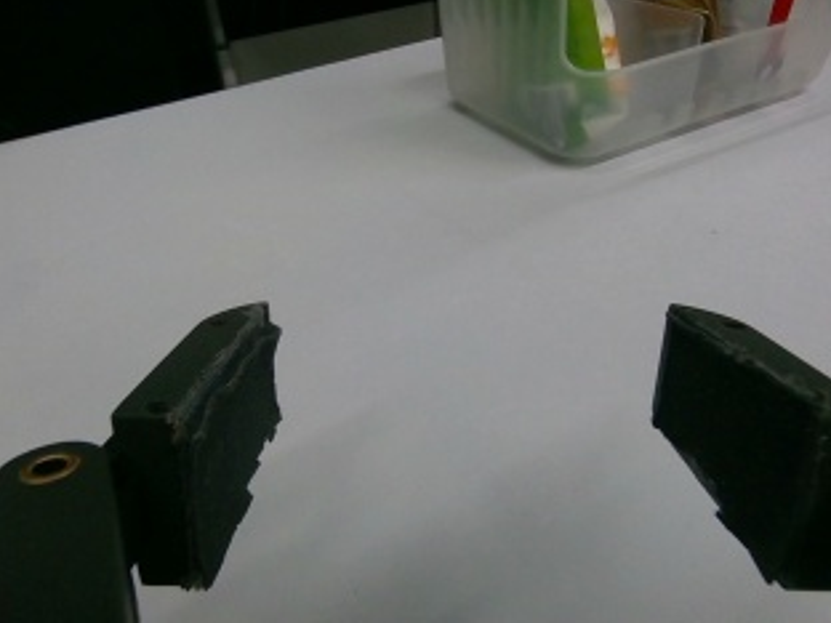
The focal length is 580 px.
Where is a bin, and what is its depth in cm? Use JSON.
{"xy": [653, 97], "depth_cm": 29.6}
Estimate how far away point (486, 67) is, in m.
0.32
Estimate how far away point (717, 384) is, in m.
0.09
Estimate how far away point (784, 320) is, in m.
0.21
